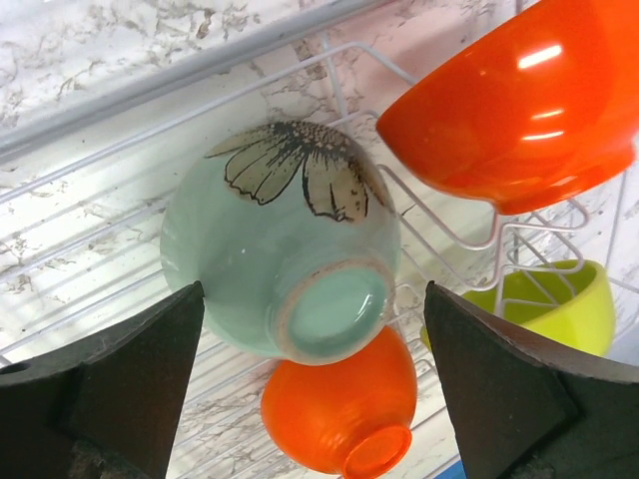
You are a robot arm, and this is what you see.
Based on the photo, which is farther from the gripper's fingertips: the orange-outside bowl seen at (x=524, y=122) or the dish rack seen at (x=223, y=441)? The dish rack
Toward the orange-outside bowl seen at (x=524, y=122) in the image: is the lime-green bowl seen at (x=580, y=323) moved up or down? Up
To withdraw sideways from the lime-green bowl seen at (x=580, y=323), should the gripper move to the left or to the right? Left
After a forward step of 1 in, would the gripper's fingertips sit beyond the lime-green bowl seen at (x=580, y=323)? Yes
